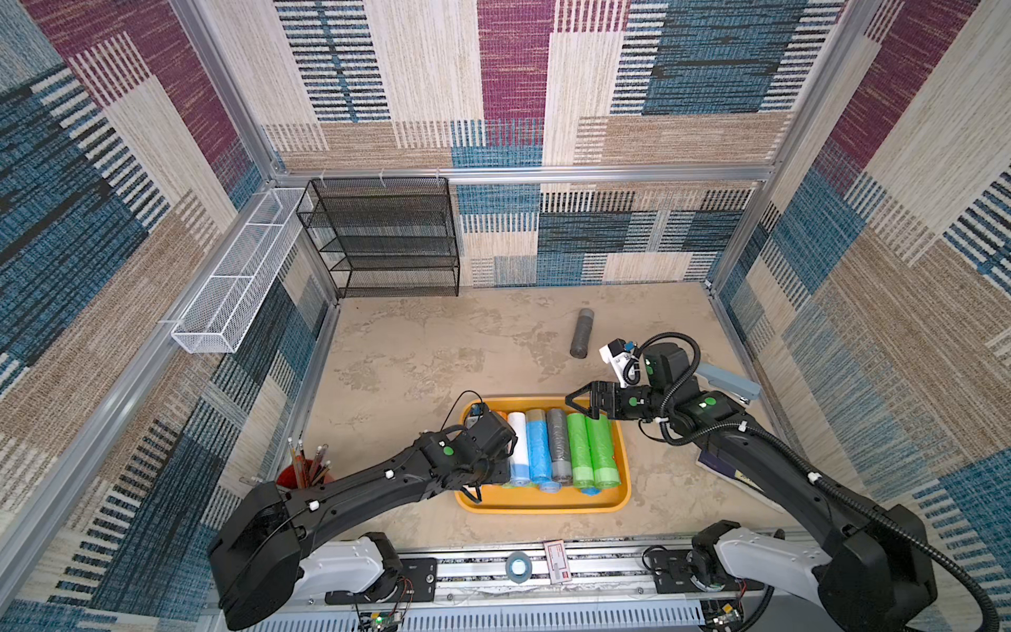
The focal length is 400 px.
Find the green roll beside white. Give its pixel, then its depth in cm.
(582, 465), 80.7 cm
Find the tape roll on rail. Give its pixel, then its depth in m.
(518, 578), 0.745 m
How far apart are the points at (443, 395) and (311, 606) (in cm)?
47.6
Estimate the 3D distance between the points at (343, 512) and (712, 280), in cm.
119.2
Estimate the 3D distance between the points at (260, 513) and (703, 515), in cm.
79.5
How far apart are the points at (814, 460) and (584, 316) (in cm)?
61.5
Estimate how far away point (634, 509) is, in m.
0.837
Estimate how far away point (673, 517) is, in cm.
82.1
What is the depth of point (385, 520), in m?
0.823
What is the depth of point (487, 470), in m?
0.690
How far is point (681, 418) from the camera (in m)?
0.589
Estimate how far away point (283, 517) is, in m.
0.450
